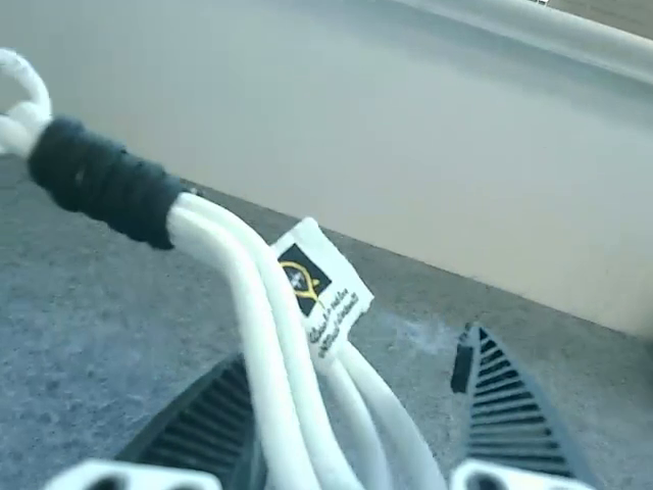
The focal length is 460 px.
The depth of point (87, 369) is 11.2 in.
The estimated depth of point (463, 138) from the camera is 18.6 in.
Looking through the camera, point (62, 417) is about 10.0 in away.
In camera coordinates, point (554, 34) has a depth of 16.2 in.
Along the camera's viewing axis, point (452, 285) is 19.2 in out.
In camera coordinates, point (62, 282) has a depth of 13.4 in.
The distance from the camera to point (225, 118) comes out to 19.3 in.
Point (62, 282) lies at a distance from point (452, 285) of about 14.1 in.
